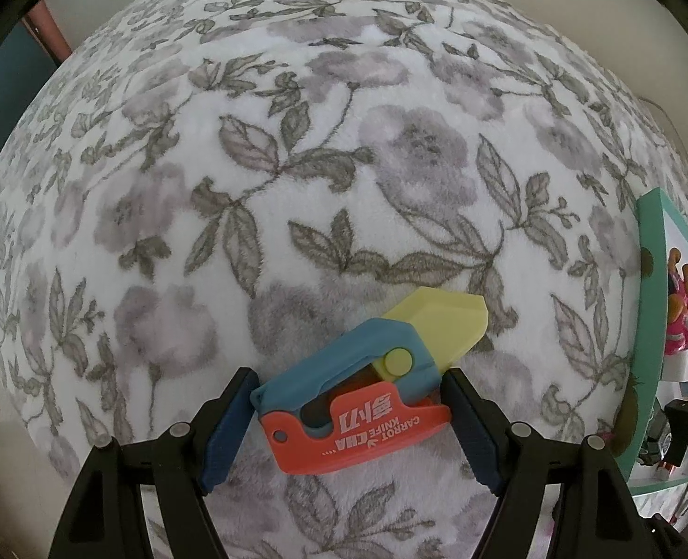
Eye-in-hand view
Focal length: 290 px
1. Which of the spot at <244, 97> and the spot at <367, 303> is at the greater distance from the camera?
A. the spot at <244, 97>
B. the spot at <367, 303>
A. the spot at <244, 97>
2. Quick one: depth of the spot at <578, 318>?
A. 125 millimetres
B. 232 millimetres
A. 125 millimetres
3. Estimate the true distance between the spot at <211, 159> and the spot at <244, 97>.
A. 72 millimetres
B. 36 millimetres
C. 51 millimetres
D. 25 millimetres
C. 51 millimetres
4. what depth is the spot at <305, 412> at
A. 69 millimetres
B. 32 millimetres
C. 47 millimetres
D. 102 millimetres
D. 102 millimetres
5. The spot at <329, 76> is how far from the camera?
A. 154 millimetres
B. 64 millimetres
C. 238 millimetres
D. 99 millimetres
A. 154 millimetres
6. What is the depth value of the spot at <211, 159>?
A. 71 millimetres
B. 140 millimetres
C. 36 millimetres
B. 140 millimetres
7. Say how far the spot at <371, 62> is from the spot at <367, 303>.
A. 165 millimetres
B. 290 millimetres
A. 165 millimetres
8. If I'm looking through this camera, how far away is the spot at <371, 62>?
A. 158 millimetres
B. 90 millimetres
A. 158 millimetres
